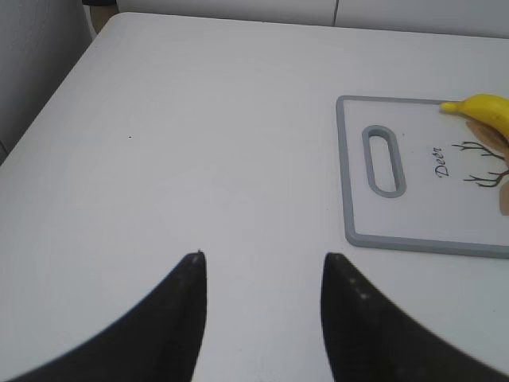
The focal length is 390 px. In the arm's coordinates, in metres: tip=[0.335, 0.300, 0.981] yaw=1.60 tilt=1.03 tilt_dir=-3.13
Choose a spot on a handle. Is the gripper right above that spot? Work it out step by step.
Handle: pixel (375, 130)
Spot straight below the gripper: below the image
Offset right in the image: about 0.150 m
Offset up in the image: about 0.301 m
Image right, in the arm's axes = (cos(yaw), sin(yaw)) = (cos(1.60), sin(1.60)) = (-0.029, 1.000)
Image up, in the arm's axes = (-sin(yaw), cos(yaw)) = (-1.000, -0.029)
Move = offset right * image right + offset up * image up = 0.150 * (-0.029, 1.000) + 0.301 * (-1.000, -0.029) = (-0.305, 0.141) m
Goal = tip + move = (0.335, 0.300) + (-0.305, 0.141) = (0.030, 0.441) m
Distance to move = sqrt((-0.305)^2 + 0.141^2) = 0.336 m
Lined up (within 0.02 m)? 0.336 >= 0.02, so no
